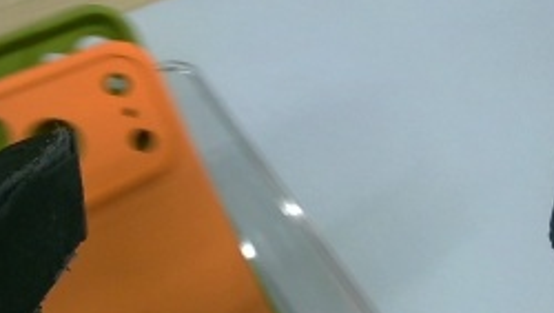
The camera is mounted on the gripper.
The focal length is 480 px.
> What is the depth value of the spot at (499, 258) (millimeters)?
232
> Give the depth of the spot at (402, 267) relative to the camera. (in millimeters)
226
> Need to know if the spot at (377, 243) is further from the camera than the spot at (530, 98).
No.
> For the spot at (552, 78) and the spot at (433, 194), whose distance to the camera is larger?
spot at (552, 78)
